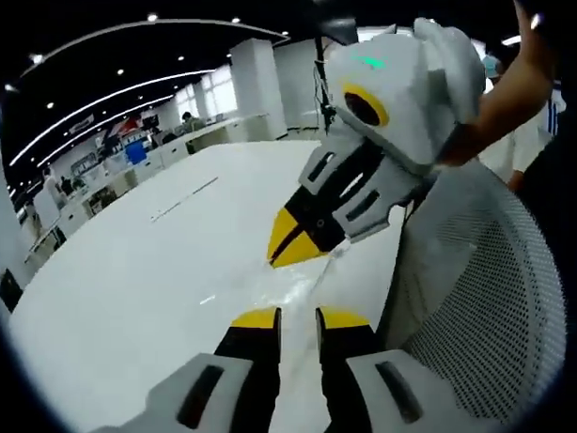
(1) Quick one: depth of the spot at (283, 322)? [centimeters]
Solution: Depth: 21.4 centimeters.
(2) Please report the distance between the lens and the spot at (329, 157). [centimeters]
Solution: Maybe 15.6 centimeters.
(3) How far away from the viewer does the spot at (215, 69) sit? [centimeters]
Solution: Approximately 439.4 centimeters.
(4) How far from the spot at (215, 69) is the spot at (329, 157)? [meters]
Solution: Roughly 6.388 meters in a straight line.
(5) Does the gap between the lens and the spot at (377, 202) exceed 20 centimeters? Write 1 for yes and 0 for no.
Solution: 0
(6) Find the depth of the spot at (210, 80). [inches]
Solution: It's about 182.7 inches away.
